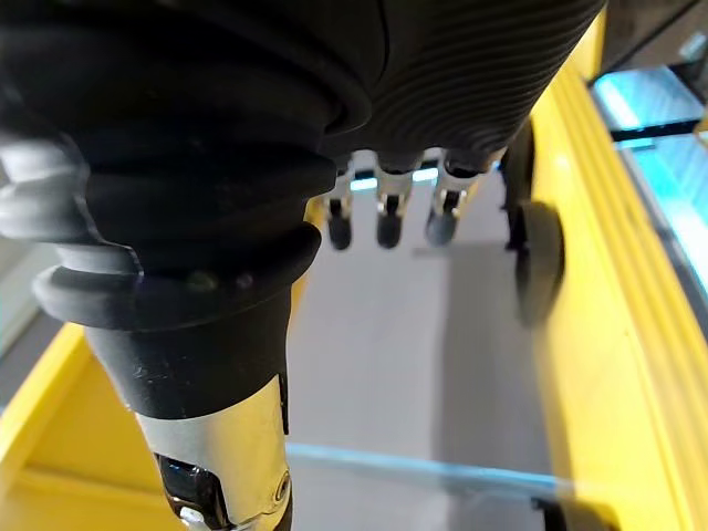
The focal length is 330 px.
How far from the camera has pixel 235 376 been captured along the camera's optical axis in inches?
3.05

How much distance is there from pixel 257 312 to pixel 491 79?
7.7 cm

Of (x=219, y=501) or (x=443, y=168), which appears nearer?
(x=219, y=501)

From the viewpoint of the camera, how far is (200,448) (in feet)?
0.277

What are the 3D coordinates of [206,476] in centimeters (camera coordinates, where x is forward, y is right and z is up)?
(8.9, -3.7, -5.2)

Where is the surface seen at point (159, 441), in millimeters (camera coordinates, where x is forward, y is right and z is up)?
(82, -46, -39)

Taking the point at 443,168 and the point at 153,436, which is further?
the point at 443,168

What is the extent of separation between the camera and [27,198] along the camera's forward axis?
4.8cm

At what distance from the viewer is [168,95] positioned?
44 mm

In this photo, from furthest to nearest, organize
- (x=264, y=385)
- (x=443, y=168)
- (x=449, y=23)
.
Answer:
(x=443, y=168) > (x=264, y=385) > (x=449, y=23)

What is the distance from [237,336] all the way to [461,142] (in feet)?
0.301

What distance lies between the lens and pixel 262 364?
8.2cm

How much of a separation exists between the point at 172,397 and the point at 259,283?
36mm

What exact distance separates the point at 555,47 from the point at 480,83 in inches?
0.63

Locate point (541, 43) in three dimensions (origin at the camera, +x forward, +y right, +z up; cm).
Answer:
(6.9, 4.0, 4.9)

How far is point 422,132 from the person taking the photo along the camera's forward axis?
10.1 cm

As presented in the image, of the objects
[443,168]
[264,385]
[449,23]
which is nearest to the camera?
[449,23]

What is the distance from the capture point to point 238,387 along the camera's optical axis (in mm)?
80

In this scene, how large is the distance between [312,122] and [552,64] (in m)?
0.056

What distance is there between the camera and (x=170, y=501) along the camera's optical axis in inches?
3.59

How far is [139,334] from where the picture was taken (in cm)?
6.4

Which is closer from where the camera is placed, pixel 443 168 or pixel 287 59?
pixel 287 59

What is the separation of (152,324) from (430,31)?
0.239 feet
